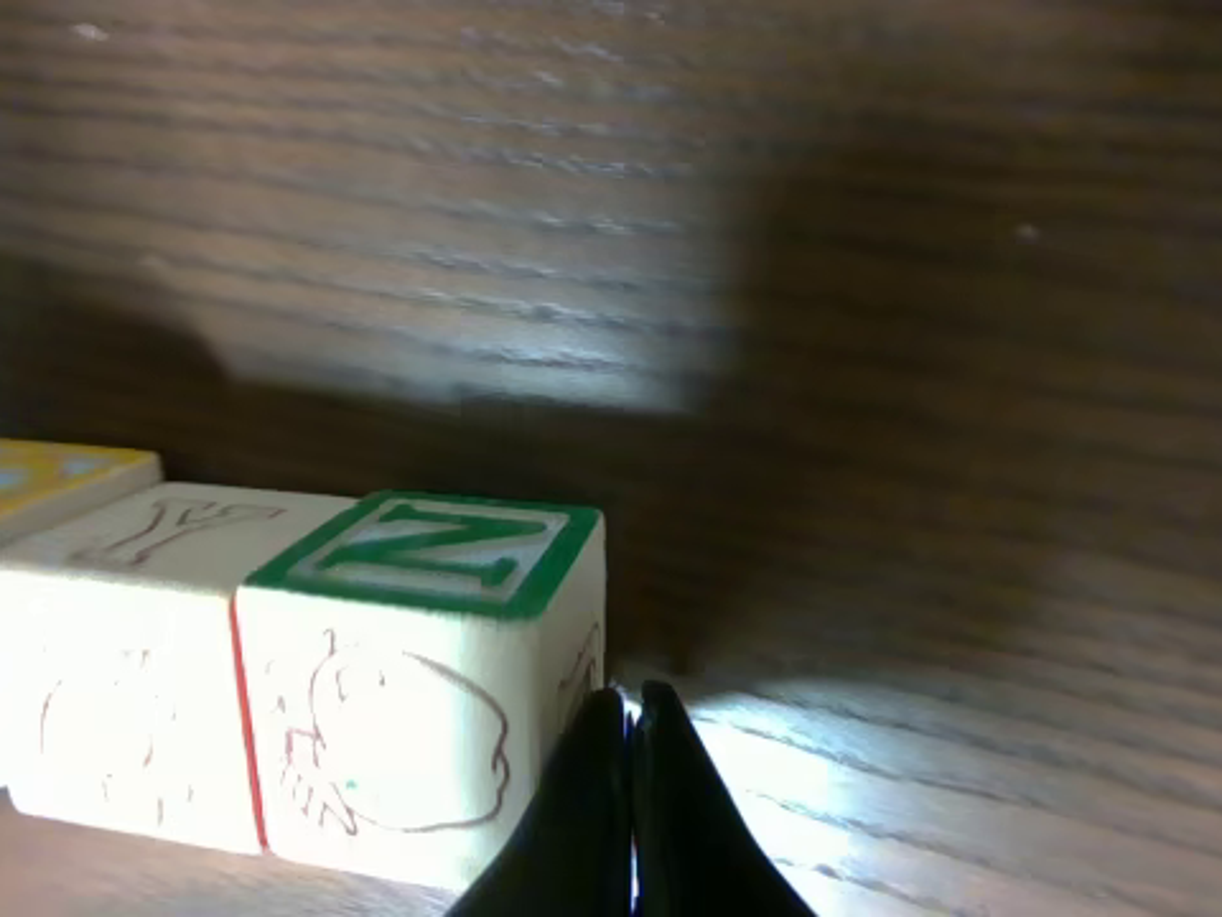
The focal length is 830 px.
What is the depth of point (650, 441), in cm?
9.4
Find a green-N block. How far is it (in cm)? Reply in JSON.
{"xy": [467, 556], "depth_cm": 8.3}
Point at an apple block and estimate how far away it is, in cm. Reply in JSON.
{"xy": [423, 620], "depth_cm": 7.2}
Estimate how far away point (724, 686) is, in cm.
10.0
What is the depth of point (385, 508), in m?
0.097
